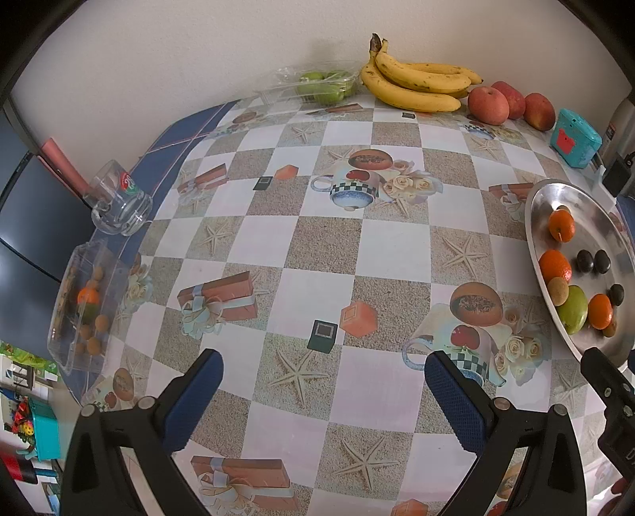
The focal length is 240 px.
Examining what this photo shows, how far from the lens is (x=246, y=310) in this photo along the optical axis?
21.1 centimetres

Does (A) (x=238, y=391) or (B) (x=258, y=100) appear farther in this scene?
(B) (x=258, y=100)

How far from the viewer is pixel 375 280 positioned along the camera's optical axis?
20.1 cm

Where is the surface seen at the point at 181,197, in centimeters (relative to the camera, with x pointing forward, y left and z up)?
(30.8, 21.0, 12.3)

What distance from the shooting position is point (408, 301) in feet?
0.620

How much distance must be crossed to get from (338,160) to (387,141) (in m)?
0.072

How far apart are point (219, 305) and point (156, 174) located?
14.23 inches

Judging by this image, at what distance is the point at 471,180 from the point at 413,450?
27.4 cm

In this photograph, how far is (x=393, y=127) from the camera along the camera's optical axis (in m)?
0.281

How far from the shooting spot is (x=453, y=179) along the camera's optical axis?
23.0 centimetres

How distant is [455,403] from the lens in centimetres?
7.5

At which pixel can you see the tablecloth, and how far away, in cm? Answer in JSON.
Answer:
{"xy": [317, 246], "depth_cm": 22.6}

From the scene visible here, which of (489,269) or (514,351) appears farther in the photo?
(489,269)

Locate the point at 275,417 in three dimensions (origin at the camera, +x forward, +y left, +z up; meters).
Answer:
(0.169, 0.037, -0.109)

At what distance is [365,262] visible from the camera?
0.210 m

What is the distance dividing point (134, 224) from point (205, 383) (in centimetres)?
35.7

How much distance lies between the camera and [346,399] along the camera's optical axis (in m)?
0.166

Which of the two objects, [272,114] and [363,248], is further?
[272,114]
